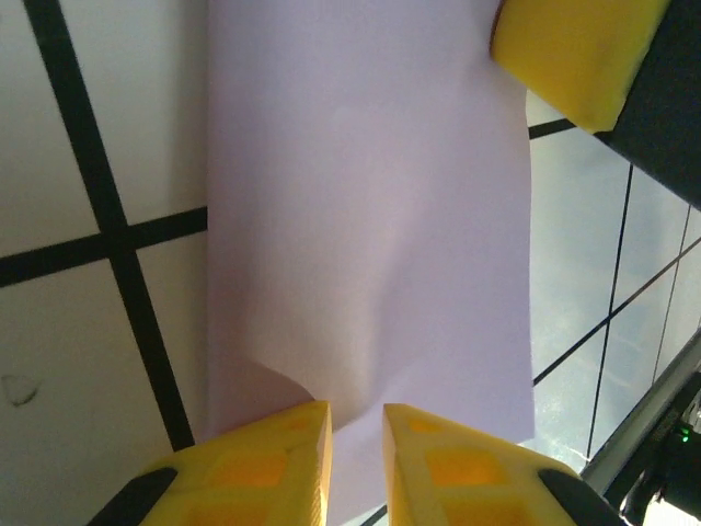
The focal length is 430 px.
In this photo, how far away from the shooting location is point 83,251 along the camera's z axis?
0.209ft

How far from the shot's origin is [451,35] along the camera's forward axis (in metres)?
0.099

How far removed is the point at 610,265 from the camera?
199 mm

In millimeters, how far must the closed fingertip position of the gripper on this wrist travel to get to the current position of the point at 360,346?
18

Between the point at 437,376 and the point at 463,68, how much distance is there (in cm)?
8.3

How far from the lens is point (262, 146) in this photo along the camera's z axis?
0.077m

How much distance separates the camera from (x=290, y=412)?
0.276 feet

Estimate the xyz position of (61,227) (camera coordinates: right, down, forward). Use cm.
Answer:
(-4.1, -0.5, 6.1)

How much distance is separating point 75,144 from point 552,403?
204 millimetres

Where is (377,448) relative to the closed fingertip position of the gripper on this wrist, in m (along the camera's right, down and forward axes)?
(0.006, 0.015, 0.023)

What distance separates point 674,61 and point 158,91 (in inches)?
3.58

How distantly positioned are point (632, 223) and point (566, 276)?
0.204ft

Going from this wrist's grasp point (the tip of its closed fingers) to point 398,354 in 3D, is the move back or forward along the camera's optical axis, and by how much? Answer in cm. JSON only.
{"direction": "forward", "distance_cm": 1.9}

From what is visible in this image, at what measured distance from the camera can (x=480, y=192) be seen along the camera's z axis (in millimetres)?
120

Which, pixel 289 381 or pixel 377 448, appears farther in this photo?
pixel 377 448

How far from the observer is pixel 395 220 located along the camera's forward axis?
0.333 ft

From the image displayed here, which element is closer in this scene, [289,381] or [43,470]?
[43,470]

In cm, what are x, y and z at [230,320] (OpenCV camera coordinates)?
(-2.2, 1.0, 8.1)

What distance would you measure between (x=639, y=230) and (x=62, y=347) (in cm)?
23.8

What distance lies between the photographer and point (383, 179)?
0.317 ft

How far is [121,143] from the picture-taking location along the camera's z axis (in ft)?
0.208

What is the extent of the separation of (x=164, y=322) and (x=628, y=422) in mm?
323

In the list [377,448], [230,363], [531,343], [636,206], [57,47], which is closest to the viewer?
[57,47]

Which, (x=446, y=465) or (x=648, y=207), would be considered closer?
(x=446, y=465)

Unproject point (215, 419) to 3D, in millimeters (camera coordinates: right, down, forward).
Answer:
(-26, 30, 84)

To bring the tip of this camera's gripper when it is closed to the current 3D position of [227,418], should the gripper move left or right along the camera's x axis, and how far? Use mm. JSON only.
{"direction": "left", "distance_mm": 25}

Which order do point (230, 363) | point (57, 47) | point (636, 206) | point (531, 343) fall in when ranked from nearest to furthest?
1. point (57, 47)
2. point (230, 363)
3. point (531, 343)
4. point (636, 206)
